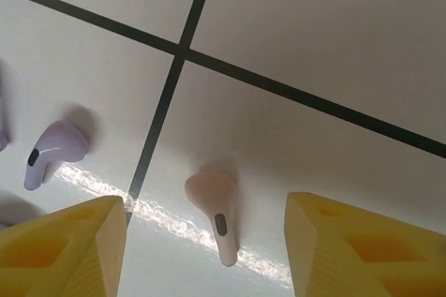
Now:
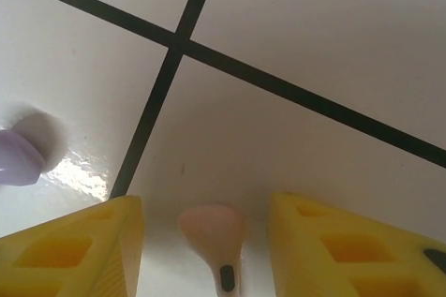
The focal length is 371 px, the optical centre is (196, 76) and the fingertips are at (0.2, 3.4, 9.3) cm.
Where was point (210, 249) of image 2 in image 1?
[208, 203]
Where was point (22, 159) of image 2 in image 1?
[73, 141]
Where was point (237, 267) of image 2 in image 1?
[229, 216]
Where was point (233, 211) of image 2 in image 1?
[226, 176]
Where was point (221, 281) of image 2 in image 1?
[216, 226]
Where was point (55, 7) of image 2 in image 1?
[91, 30]
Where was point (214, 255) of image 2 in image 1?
[210, 207]
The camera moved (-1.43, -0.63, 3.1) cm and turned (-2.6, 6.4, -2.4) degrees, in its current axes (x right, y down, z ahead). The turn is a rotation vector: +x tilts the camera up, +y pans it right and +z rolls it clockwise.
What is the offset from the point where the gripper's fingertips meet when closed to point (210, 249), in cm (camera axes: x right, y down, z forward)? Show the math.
In image 1: (208, 203)
Lens distortion: small
With the camera's turn undone = (208, 203) rotated by (2.6, -6.4, 2.4) degrees = (162, 184)
Disparity in y = 184 − 249 = -65 px
Pixels from centre = 184 − 76 = 108 px
Depth = (focal length × move down − pixels from centre × move ahead) ÷ disparity = (371 × (-0.63) − 108 × 3.1) ÷ (-65) = (-233.73 − 334.8) ÷ (-65) = -568.53 ÷ (-65) = 8.7 cm
Right of the camera = (x − centre x) × depth ÷ focal length = (210 − 196) × 8.7 ÷ 371 = 0.3 cm
Down from the camera = (y − centre y) × depth ÷ focal length = (249 − 76) × 8.7 ÷ 371 = 4.1 cm
Offset = (right, down, depth) − fingertips = (0.3, 4.1, 8.7) − (0.2, 3.4, 9.3) = (0.1, 0.7, -0.6) cm
Would the fingertips close on that exact spot? yes
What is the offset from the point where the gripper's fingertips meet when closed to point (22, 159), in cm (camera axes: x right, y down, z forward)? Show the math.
In image 1: (73, 141)
Lens distortion: small
With the camera's turn undone = (73, 141) rotated by (2.6, -6.4, 2.4) degrees = (24, 120)
Disparity in y = 120 − 159 = -39 px
Pixels from centre = 120 − 76 = 44 px
Depth = (focal length × move down − pixels from centre × move ahead) ÷ disparity = (371 × (-0.63) − 44 × 3.1) ÷ (-39) = (-233.73 − 136.4) ÷ (-39) = -370.13 ÷ (-39) = 9.5 cm
Right of the camera = (x − centre x) × depth ÷ focal length = (22 − 196) × 9.5 ÷ 371 = -4.5 cm
Down from the camera = (y − centre y) × depth ÷ focal length = (159 − 76) × 9.5 ÷ 371 = 2.1 cm
Offset = (right, down, depth) − fingertips = (-4.5, 2.1, 9.5) − (0.2, 3.4, 9.3) = (-4.7, -1.3, 0.2) cm
Would the fingertips close on that exact spot? maybe
